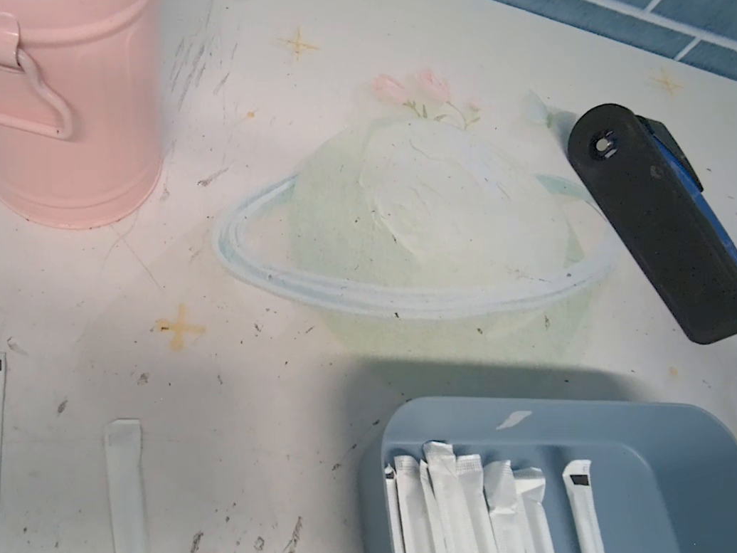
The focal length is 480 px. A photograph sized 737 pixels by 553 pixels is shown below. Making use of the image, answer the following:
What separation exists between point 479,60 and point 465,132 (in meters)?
0.078

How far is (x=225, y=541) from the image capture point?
18.8cm

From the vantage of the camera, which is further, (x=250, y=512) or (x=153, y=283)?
(x=153, y=283)

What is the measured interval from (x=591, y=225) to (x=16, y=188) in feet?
1.162

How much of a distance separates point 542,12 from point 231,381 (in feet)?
1.494

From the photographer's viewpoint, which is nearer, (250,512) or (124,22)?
(124,22)

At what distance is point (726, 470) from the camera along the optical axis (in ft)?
0.869

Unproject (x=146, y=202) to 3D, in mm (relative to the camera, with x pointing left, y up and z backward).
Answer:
(121, 37, -245)

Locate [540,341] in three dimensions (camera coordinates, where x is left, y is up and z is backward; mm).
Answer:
(-96, -38, -307)

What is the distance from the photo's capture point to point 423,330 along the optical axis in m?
0.277

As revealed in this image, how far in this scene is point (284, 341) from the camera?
240 millimetres

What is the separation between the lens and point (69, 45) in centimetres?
15.1

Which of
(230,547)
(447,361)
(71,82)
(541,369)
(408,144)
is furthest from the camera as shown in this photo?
(408,144)

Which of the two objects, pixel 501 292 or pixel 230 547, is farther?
pixel 501 292

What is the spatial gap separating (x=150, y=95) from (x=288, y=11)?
19.1 centimetres

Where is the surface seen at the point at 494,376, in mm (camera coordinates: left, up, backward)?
(-66, -53, -282)

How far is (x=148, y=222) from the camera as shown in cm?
24.0

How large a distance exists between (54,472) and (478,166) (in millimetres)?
310

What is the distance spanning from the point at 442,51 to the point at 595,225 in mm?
166

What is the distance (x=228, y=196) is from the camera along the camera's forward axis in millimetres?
268

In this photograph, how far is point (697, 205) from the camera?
352 mm

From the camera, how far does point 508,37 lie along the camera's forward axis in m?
0.448

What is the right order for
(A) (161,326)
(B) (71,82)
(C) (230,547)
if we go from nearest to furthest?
(B) (71,82)
(C) (230,547)
(A) (161,326)
